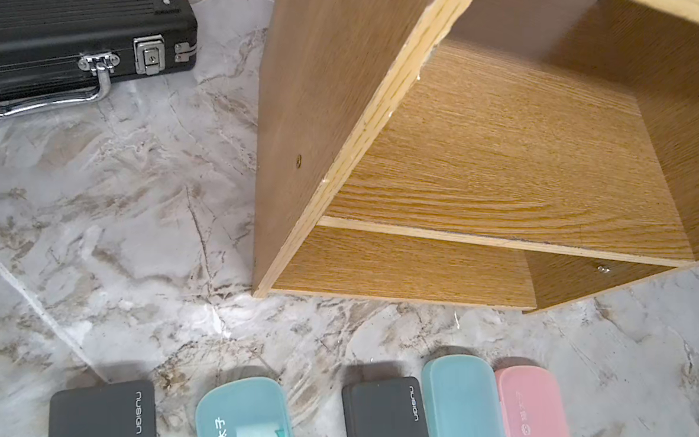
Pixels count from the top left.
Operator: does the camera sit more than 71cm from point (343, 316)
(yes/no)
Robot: no
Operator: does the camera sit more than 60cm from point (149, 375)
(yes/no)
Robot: no
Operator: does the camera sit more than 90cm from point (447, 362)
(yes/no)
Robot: no
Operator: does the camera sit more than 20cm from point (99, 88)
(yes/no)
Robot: yes
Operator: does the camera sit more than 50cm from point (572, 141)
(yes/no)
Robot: no
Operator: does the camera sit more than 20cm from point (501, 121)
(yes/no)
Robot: yes
